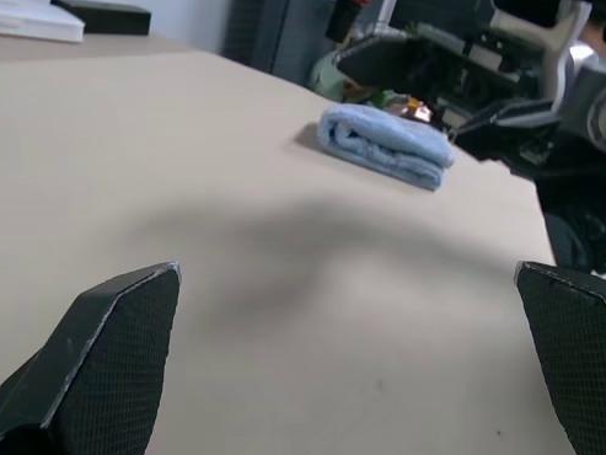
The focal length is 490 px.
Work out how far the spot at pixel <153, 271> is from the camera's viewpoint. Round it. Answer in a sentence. The spot at pixel <153, 271> has a depth from the camera of 9 centimeters.
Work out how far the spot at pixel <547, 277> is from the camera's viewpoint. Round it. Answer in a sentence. The spot at pixel <547, 277> has a depth from the camera of 9 centimeters.
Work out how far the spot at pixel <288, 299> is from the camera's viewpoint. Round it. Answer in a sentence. The spot at pixel <288, 299> has a depth from the camera of 27 centimeters.
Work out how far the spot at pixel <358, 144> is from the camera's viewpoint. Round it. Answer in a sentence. The spot at pixel <358, 144> has a depth from the camera of 53 centimeters.
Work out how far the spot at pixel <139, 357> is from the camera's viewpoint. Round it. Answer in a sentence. The spot at pixel <139, 357> has a depth from the camera of 8 centimeters.
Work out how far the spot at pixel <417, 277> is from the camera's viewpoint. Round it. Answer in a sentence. The spot at pixel <417, 277> has a depth from the camera of 34 centimeters.
